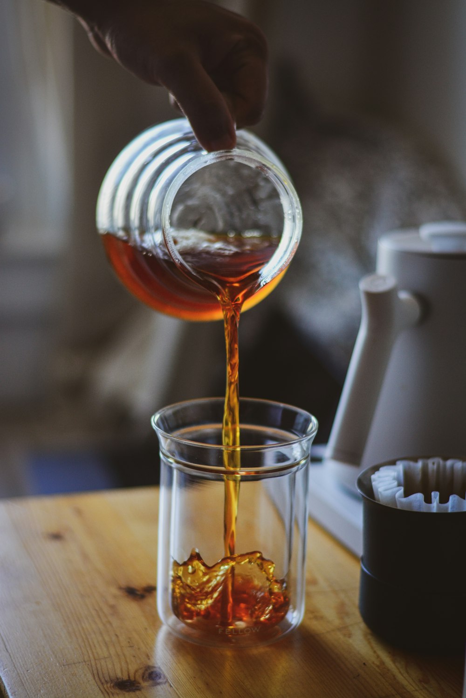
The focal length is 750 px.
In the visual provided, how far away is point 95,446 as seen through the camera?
236cm

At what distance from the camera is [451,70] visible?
5.17ft

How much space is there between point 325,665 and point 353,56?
6.02 ft

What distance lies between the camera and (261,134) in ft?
7.95

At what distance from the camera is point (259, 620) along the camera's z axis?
1.87 ft

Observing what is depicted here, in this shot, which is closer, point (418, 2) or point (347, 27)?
point (418, 2)

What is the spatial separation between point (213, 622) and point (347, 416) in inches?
8.6

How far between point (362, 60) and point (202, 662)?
5.95 ft

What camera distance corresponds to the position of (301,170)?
2.01m

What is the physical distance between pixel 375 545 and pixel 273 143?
1.91m

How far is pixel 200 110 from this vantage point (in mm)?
593

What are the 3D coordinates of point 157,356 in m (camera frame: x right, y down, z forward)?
(-0.23, 0.02, 2.29)

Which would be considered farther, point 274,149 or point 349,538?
point 274,149

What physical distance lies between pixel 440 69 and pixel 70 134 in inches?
59.4

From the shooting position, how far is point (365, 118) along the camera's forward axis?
186 centimetres

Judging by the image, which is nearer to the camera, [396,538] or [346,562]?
[396,538]

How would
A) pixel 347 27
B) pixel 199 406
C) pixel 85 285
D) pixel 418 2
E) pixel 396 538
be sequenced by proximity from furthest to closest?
pixel 85 285, pixel 347 27, pixel 418 2, pixel 199 406, pixel 396 538

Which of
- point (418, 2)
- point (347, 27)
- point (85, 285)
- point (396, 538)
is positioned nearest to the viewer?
point (396, 538)

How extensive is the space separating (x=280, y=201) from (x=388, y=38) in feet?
4.46

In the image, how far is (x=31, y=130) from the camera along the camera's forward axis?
297 centimetres

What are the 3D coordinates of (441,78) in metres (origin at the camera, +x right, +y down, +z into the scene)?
(0.45, -0.58, 1.62)

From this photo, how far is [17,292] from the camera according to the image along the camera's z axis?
2754 mm

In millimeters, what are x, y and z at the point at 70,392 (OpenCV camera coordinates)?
(-605, 161, 2797)
